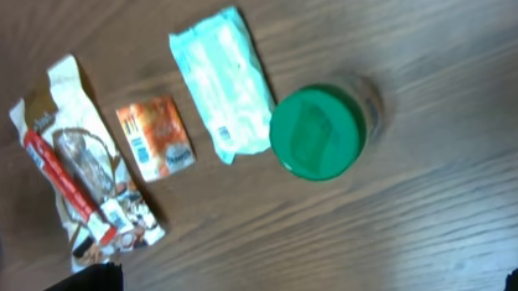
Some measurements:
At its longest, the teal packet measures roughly 5.0 inches.
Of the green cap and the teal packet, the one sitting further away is the teal packet.
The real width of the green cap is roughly 2.6 inches.
